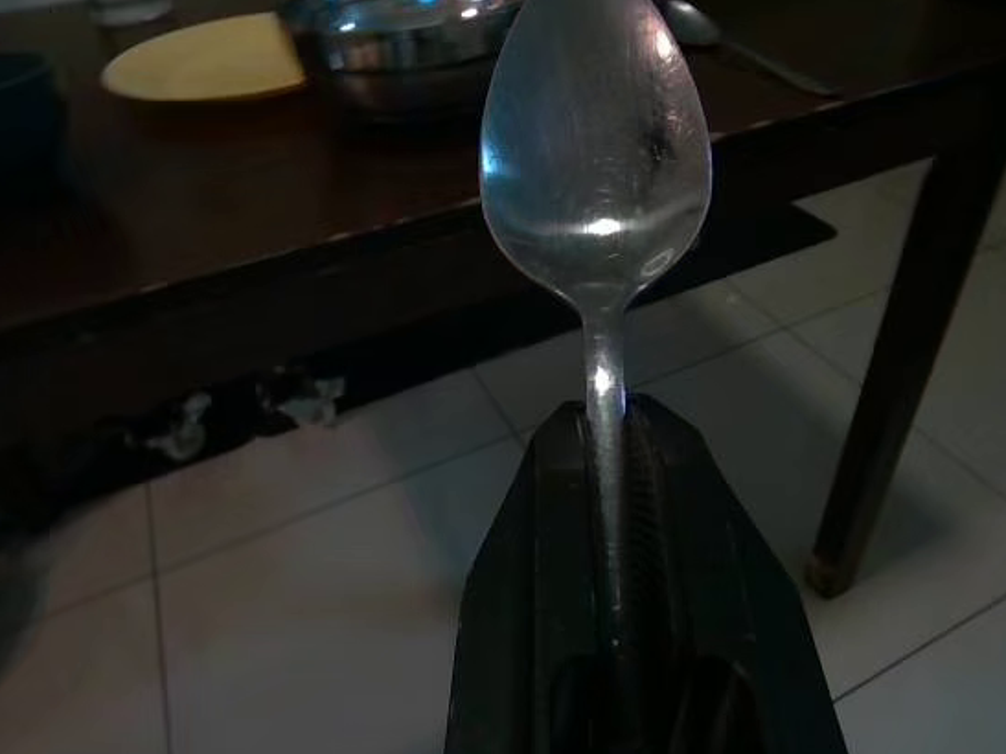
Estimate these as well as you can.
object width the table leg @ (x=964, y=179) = 5.0 cm
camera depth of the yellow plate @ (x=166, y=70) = 55.8 cm
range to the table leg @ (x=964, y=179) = 53.7 cm
